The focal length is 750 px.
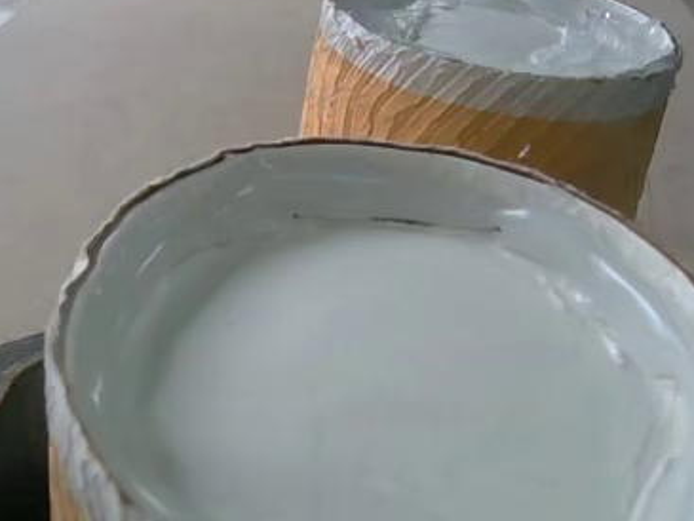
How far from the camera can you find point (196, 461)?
59 mm

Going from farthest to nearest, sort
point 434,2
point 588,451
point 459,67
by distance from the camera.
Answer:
point 434,2
point 459,67
point 588,451

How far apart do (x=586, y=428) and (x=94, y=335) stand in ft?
0.139

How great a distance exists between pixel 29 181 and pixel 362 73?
0.147 meters

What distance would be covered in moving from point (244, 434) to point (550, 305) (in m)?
0.033

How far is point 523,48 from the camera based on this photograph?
10.9 centimetres

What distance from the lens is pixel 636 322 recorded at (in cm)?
7.2

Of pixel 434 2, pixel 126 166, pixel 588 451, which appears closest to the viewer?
pixel 588 451

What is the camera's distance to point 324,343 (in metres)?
0.070

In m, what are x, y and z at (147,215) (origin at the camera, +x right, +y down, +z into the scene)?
(-0.019, -0.004, 0.071)

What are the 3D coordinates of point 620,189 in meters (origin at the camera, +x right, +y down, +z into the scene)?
(0.040, -0.010, 0.112)

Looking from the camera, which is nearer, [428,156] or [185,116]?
[428,156]

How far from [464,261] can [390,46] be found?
0.111ft

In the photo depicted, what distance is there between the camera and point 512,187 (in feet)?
0.268

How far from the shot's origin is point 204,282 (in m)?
0.072

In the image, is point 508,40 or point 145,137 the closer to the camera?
point 508,40

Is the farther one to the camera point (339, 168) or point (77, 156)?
point (77, 156)

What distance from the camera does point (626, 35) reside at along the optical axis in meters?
0.116

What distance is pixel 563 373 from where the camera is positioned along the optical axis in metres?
0.069

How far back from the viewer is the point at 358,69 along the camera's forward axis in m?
0.101

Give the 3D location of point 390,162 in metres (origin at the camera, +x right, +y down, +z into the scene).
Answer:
(0.005, -0.011, 0.083)

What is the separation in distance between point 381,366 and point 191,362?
0.017m
